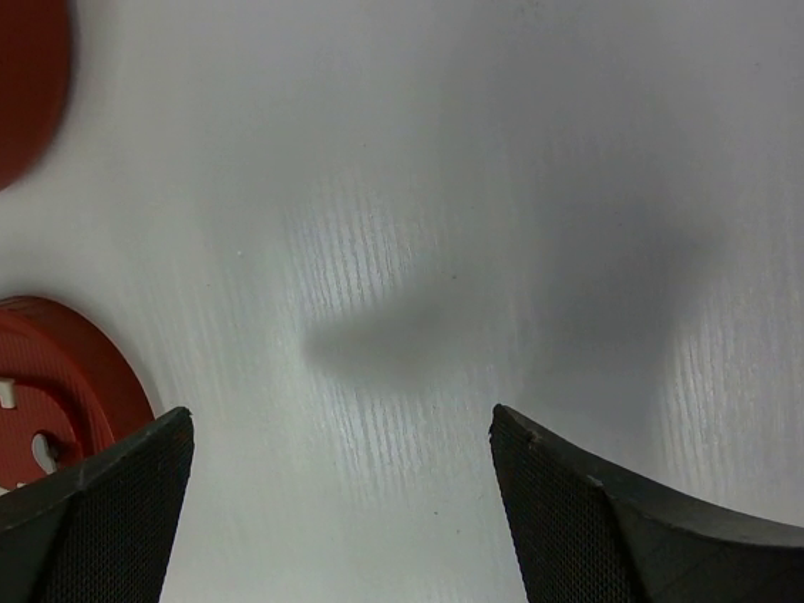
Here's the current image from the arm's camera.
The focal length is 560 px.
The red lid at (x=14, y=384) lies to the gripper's left.
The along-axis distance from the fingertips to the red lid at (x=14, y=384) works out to 0.046 m.
